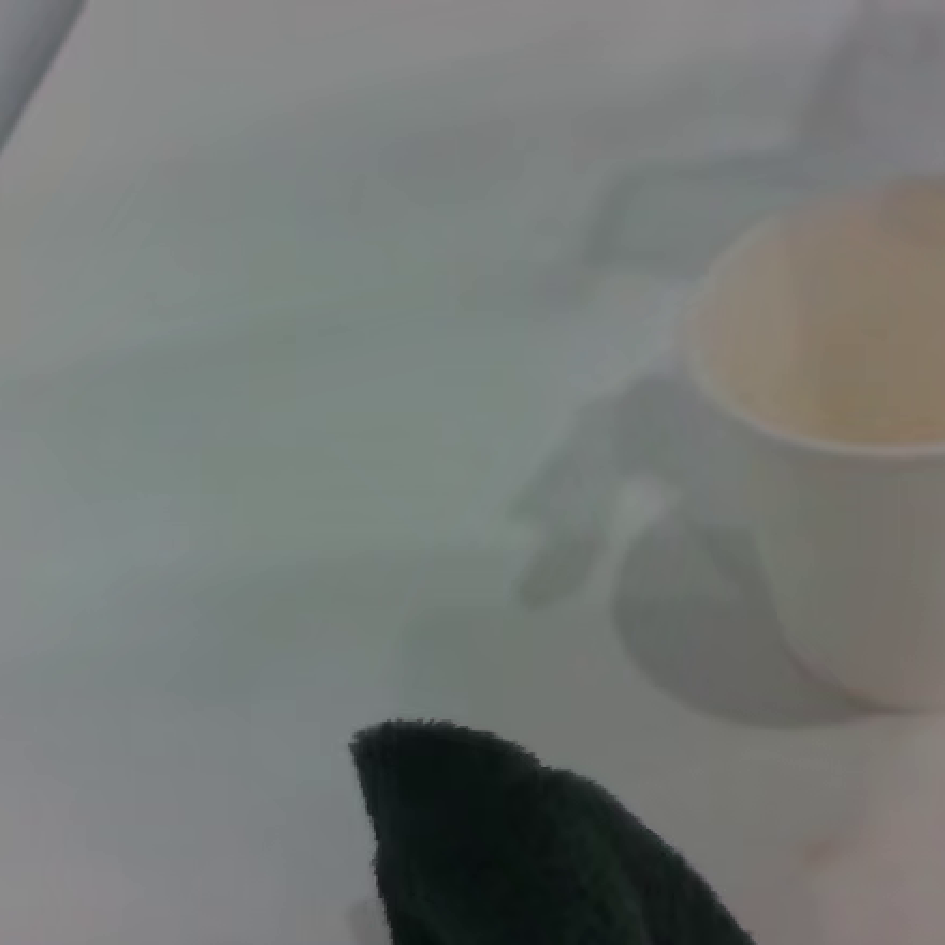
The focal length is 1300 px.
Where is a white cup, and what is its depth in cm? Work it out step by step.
Position in the image: (834, 331)
Endpoints: (832, 200), (832, 681)
Size in pixels = 681 - 200 = 481 px
Physical size: about 9.4 cm
Distance from the camera = focal length * physical size / size in pixels = 1300 * 9.4 / 481 = 25.4 cm
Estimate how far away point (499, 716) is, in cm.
28.9
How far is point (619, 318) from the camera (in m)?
0.37
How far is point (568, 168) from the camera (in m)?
0.43
